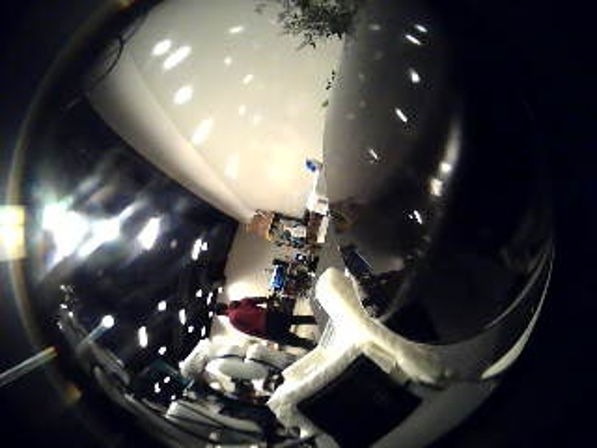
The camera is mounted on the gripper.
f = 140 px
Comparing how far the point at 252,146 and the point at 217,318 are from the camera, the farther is the point at 217,318.
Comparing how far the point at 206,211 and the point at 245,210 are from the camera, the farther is the point at 206,211.
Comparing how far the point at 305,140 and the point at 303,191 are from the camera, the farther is the point at 303,191.
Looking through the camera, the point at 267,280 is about 5.4 m away.
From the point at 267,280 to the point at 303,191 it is 4.9 m.
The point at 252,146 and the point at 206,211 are 4.1 m apart.
